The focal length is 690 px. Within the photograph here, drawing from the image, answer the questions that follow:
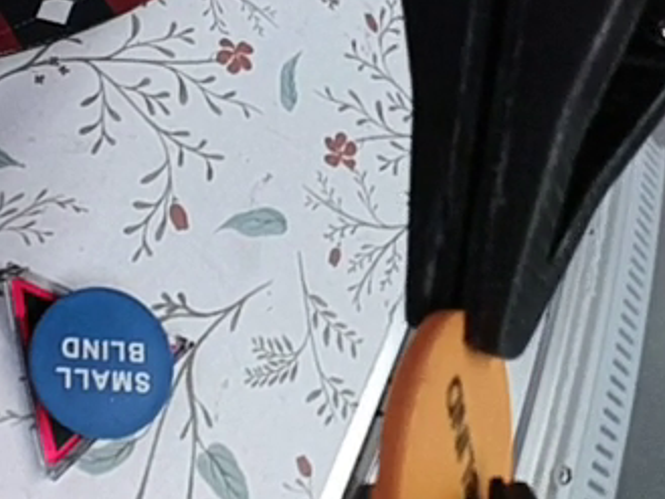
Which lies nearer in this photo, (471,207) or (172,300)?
(471,207)

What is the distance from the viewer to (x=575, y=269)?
38.0cm

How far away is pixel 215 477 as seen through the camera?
235mm

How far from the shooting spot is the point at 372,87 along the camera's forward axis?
1.071ft

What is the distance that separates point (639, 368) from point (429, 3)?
0.37m

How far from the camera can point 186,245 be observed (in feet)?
0.83

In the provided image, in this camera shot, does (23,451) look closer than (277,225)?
Yes

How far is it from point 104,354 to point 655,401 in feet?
1.09

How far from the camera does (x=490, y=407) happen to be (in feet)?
0.32

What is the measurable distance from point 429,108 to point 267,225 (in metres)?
0.19

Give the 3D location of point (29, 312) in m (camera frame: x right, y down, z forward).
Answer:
(-0.098, 0.022, 0.210)

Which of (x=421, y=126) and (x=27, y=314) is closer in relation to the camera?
(x=421, y=126)

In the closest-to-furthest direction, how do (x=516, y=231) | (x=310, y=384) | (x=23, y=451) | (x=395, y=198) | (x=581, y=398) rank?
(x=516, y=231), (x=23, y=451), (x=310, y=384), (x=395, y=198), (x=581, y=398)

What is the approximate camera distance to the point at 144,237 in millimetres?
243

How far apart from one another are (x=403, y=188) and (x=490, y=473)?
233mm

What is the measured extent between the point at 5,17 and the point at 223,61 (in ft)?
0.31

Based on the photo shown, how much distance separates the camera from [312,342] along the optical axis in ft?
0.89

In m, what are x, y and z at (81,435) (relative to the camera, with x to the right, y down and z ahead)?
(-0.078, 0.058, 0.201)

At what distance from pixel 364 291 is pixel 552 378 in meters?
0.12

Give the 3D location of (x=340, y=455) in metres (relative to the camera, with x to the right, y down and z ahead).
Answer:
(0.002, 0.081, 0.266)

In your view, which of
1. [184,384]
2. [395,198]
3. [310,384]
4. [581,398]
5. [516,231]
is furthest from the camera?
[581,398]

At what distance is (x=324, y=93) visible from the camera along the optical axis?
0.31 meters

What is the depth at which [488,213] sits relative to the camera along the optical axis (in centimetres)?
8.6
